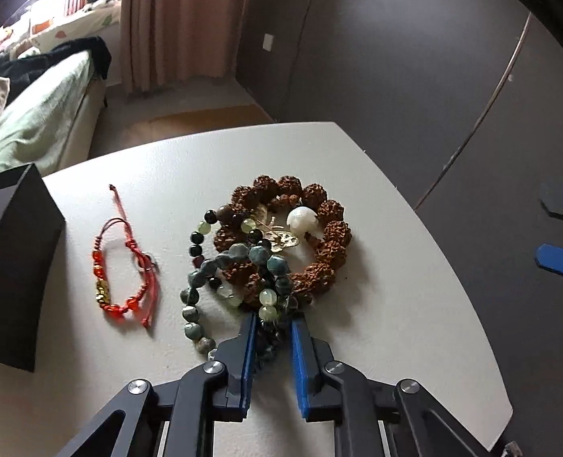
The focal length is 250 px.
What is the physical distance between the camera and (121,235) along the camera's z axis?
5.49 inches

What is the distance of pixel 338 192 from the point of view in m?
0.20

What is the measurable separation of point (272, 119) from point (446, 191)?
89.4 cm

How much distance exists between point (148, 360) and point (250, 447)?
68 millimetres

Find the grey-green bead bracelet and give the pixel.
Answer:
(238, 251)

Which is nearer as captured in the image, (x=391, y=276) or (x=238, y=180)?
(x=391, y=276)

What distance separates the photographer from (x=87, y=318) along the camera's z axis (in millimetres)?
102

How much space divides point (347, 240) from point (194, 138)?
0.539 feet

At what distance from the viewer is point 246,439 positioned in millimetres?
86

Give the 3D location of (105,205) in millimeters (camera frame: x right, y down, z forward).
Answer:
(-130, -21, 151)

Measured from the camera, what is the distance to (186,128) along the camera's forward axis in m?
0.99

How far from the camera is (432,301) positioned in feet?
0.50

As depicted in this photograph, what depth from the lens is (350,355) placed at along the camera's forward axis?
0.399ft

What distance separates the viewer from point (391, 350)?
127mm

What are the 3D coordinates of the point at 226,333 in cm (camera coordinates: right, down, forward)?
(-2.9, 5.4, 11.8)

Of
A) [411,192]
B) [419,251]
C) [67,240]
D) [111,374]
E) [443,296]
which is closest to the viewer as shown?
[111,374]

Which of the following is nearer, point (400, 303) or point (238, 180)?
point (400, 303)

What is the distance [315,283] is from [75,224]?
0.17m
